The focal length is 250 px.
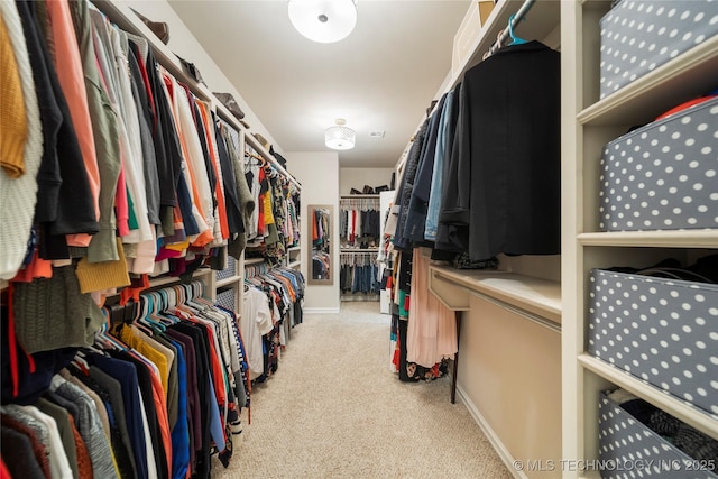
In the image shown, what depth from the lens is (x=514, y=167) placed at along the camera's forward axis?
803 millimetres

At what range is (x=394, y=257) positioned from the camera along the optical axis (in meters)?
2.24

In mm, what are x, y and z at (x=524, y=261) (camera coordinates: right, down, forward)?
(789, 107, 1207)

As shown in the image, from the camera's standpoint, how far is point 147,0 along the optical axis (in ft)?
4.50

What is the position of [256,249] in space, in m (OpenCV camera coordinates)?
(-0.93, 0.09, 2.29)

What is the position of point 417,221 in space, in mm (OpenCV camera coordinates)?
(271, -83, 1165)

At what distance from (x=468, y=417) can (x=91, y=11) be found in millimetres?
2509

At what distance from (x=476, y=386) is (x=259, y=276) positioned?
2003 mm

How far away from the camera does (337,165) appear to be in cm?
409

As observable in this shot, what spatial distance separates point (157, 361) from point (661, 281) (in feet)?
4.59

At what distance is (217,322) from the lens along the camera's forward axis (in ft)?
4.13

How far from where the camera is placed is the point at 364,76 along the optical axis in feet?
7.23

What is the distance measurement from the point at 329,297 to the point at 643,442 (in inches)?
148

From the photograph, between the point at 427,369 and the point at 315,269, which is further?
the point at 315,269

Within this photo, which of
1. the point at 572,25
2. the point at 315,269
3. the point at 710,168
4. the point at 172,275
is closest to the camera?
the point at 710,168

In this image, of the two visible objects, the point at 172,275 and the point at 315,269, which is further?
the point at 315,269

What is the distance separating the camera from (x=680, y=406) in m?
0.43

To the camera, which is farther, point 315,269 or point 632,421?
point 315,269

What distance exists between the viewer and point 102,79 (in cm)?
65

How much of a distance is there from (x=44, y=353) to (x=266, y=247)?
1692 millimetres

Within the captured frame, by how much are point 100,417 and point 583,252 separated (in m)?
1.31

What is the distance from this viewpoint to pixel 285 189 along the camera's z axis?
2854mm

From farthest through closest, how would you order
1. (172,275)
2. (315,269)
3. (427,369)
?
(315,269)
(427,369)
(172,275)
